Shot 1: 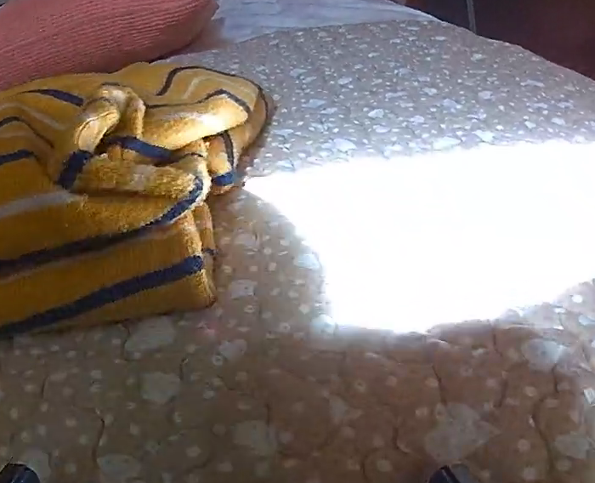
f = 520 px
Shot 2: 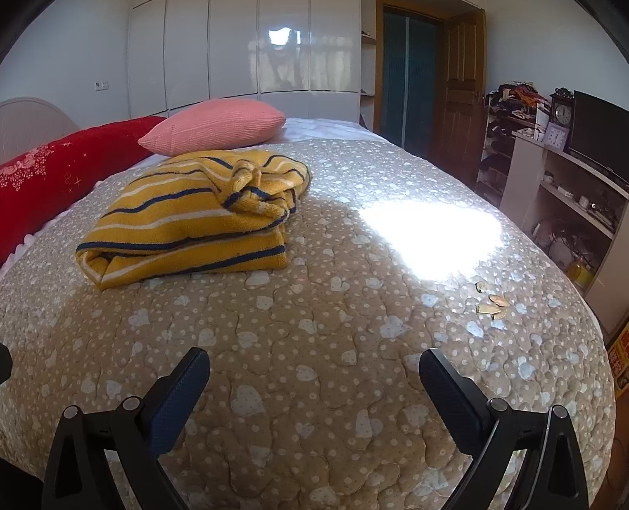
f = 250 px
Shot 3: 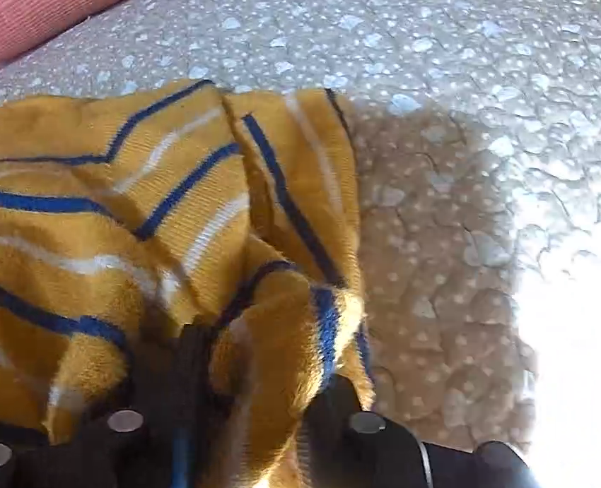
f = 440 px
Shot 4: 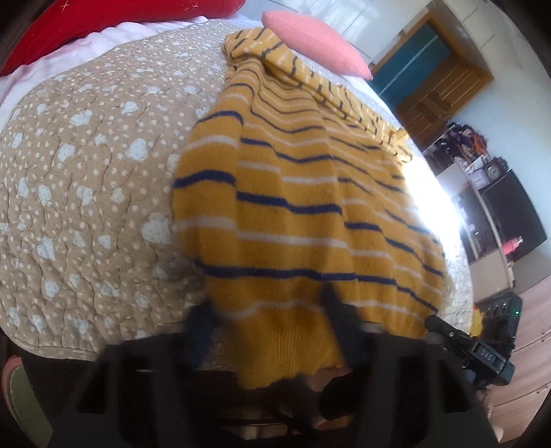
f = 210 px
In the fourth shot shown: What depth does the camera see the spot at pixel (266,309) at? 98 millimetres.
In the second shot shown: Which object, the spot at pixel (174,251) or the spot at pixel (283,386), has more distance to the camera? The spot at pixel (174,251).
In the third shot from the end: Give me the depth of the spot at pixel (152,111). 1737 millimetres.
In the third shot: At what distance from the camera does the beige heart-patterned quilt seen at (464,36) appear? 239 millimetres.
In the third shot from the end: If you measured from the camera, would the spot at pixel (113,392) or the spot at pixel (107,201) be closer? The spot at pixel (113,392).
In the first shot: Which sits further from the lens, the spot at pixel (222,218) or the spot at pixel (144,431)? The spot at pixel (222,218).
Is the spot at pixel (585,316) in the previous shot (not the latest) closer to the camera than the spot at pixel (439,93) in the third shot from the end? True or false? True.
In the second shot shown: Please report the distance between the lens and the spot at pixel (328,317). 152 millimetres.
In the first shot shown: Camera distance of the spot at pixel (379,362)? 143 millimetres.
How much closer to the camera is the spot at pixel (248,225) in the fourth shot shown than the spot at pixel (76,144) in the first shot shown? 54 millimetres.
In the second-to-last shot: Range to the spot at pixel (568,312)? 140 millimetres.
